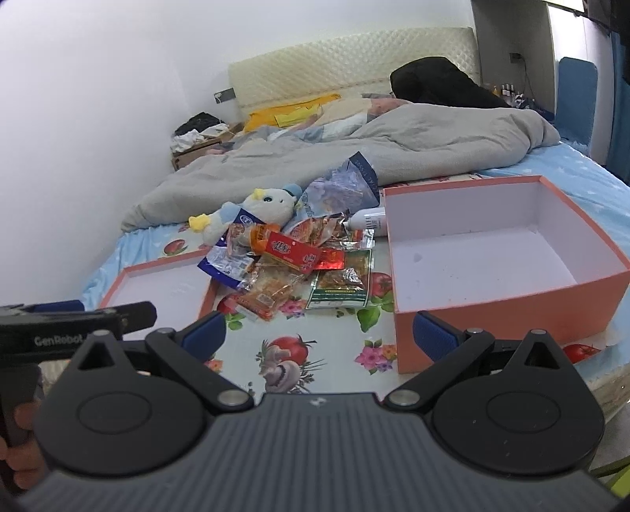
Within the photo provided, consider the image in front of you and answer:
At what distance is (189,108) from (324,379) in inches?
96.09

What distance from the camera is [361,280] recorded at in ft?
1.65

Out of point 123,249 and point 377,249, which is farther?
point 123,249

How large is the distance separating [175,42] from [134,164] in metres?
1.22

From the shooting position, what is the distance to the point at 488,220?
1.711 feet

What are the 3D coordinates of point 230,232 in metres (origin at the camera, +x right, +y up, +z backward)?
(-0.187, 0.020, -0.596)

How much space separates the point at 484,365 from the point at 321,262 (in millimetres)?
460

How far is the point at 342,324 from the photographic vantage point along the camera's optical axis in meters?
0.44

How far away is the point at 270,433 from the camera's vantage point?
4.5 cm

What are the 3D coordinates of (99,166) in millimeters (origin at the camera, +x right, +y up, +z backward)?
(-1151, 398, -1164)

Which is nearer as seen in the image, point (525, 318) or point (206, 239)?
point (525, 318)

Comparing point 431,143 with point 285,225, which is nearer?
point 285,225

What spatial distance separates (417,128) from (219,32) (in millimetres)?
1863

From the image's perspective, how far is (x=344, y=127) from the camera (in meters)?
1.12

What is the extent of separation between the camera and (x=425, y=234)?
56.3cm

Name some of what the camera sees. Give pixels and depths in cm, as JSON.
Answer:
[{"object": "deep orange box", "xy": [491, 268], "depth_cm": 45.2}, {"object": "orange box lid", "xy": [157, 284], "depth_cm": 62.0}]

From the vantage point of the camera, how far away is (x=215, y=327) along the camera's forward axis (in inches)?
4.45

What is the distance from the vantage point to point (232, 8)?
1626mm
